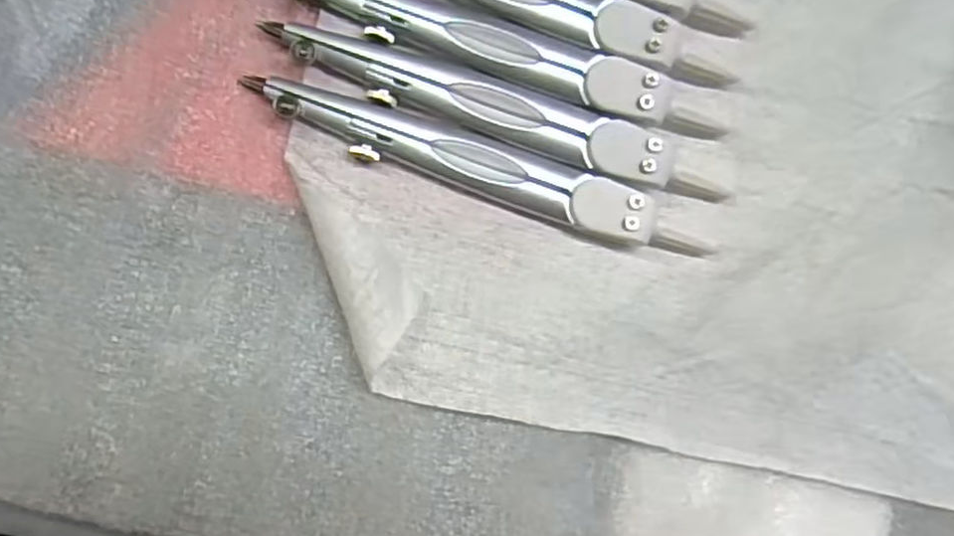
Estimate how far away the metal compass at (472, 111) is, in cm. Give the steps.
Endpoints: (262, 30), (714, 183)
Real size ≈ 12.5 cm
Size in pixels = √((714 - 262)² + (183 - 30)²) = 477 px
Focal length ≈ 730 px
Depth = focal length · real size / size in pixels = 730 · 12.5 / 477 = 19.1 cm
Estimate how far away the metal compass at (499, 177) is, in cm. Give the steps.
Endpoints: (244, 86), (695, 240)
Real size ≈ 12.5 cm
Size in pixels = √((695 - 244)² + (240 - 86)²) = 477 px
Depth = focal length · real size / size in pixels = 730 · 12.5 / 477 = 19.1 cm
